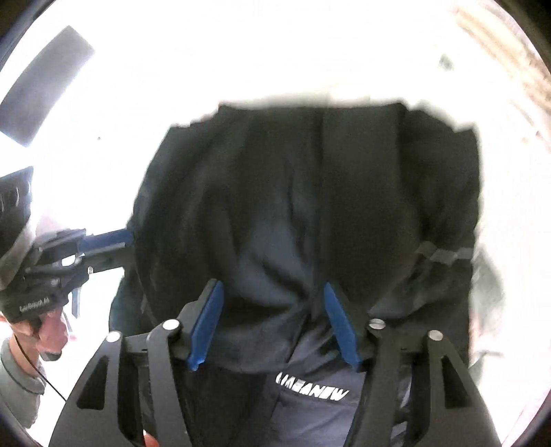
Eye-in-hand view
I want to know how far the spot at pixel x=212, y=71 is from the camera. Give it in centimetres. 39.0 centimetres.
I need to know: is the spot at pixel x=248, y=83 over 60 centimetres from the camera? No.
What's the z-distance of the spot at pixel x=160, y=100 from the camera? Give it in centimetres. 42.8 centimetres.
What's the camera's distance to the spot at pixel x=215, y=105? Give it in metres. 0.330 metres.
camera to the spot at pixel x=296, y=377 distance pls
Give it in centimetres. 15.6 centimetres.
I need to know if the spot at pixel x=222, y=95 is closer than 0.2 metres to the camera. No.
